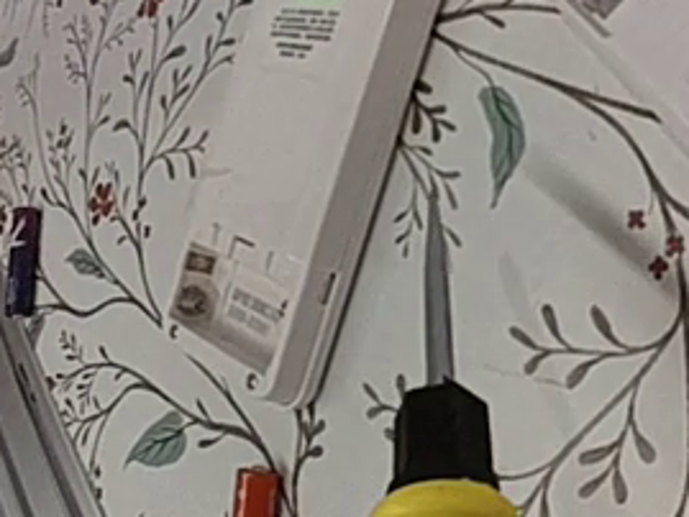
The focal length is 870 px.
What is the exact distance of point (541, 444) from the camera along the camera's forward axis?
16.3cm

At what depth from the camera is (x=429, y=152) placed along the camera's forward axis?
19.7 centimetres

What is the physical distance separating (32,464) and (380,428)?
17.4cm

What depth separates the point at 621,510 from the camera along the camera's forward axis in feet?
0.488

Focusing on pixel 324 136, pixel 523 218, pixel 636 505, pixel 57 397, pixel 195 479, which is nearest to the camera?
pixel 636 505

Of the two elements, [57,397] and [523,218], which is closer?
[523,218]

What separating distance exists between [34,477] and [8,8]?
24.1 centimetres

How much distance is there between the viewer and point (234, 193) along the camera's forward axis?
0.718 feet

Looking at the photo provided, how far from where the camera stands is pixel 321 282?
20.0cm

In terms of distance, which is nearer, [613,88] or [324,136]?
[613,88]

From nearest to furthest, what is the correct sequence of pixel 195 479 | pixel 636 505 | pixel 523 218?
pixel 636 505 < pixel 523 218 < pixel 195 479

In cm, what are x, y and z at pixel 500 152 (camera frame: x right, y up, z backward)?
(3.3, 2.2, -18.2)

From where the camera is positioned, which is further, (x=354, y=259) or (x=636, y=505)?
(x=354, y=259)

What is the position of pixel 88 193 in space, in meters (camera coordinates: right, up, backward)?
(-0.093, 0.023, -0.308)

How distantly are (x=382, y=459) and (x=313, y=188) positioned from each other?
6.3 cm

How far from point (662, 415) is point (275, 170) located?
107mm

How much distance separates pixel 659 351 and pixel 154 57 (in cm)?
20.8

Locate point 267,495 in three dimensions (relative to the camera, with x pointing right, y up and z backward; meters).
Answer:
(-0.019, -0.058, -0.208)

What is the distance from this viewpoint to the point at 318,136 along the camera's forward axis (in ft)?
0.651

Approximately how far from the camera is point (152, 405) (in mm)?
256

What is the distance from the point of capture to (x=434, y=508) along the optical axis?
0.097m

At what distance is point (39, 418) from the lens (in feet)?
1.012
